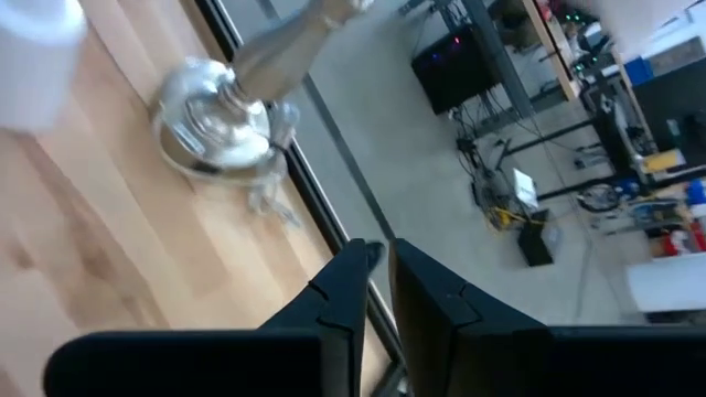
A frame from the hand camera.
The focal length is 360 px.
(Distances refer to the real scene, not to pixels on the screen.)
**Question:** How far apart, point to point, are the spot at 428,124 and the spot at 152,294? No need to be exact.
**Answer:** around 2.4m

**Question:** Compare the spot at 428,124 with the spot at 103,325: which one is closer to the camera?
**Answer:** the spot at 103,325

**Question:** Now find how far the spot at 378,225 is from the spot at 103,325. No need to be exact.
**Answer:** around 1.6m

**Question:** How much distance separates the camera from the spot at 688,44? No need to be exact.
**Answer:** around 3.4m

